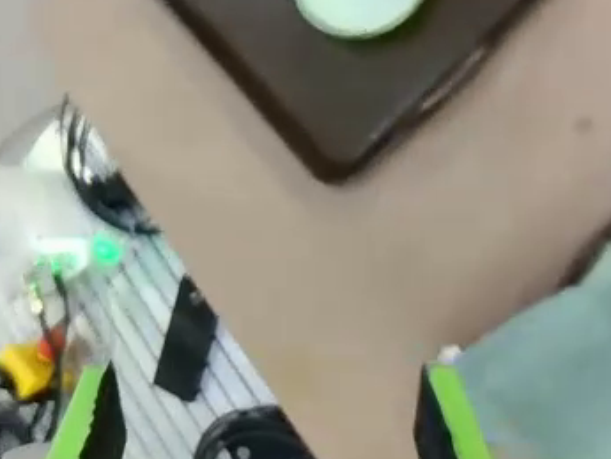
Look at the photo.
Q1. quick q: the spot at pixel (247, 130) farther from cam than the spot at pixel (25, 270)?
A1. nope

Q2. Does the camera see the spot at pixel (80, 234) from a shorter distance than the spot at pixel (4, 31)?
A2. yep

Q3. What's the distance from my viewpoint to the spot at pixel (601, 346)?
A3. Approximately 45.6cm.

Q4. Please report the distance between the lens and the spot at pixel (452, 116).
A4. Roughly 52.8cm.

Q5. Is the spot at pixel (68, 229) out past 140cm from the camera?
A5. nope

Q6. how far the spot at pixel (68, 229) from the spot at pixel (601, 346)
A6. roughly 64.4cm

